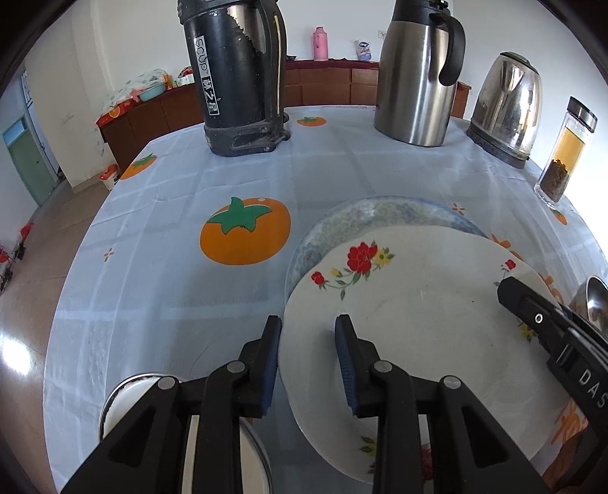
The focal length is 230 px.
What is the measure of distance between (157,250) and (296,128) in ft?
0.945

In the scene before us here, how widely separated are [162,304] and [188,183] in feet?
0.575

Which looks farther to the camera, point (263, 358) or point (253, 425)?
point (253, 425)

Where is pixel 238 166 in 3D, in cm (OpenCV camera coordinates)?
(-9.0, -12.6, 28.1)

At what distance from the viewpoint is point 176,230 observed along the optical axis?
0.217 meters

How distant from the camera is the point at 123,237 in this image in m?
0.219

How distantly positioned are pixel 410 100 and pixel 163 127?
213.5cm

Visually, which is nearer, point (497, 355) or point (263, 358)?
point (263, 358)

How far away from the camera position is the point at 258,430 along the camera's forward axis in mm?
113

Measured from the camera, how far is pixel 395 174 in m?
0.255

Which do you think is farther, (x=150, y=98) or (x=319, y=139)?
(x=150, y=98)

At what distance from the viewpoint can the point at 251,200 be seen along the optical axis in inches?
9.20

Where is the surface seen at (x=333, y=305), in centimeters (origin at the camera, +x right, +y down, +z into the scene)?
(1.6, 2.6, 13.5)

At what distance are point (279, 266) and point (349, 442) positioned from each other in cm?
13.5

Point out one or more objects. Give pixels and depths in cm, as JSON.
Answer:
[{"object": "white plate", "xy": [418, 300], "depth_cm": 14.5}, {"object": "blue-patterned plate", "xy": [365, 214], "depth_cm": 18.3}]

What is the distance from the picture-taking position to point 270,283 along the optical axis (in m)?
0.175

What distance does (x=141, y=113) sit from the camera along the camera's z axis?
1350mm

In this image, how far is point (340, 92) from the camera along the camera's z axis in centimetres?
152.7
